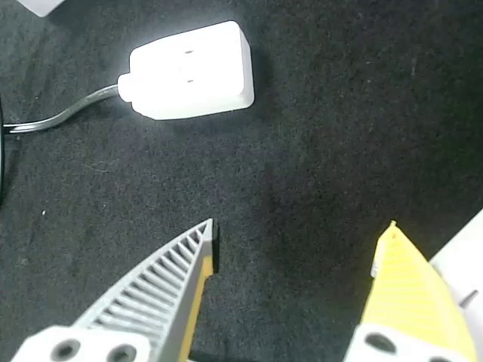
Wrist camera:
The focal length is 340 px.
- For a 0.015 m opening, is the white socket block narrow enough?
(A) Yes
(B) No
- B
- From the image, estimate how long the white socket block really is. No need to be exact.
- 0.05 m.
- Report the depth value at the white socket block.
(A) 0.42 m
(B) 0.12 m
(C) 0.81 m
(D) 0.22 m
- B
